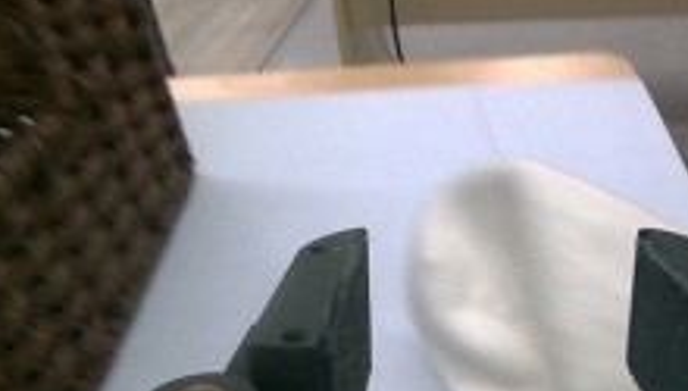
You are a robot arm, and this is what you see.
estimated depth of the surface at (x=564, y=17): 58 inches
the sock at pixel (x=523, y=298) camera depth: 9 inches
depth reading for the surface at (x=267, y=29): 109 inches
estimated 3D distance, the surface at (x=564, y=17) to the sock at pixel (x=523, y=298): 55 inches
estimated depth of the surface at (x=339, y=117): 14 inches
the surface at (x=573, y=258) range from camera: 9 inches
the surface at (x=267, y=29) to the surface at (x=129, y=323) straight line: 103 inches
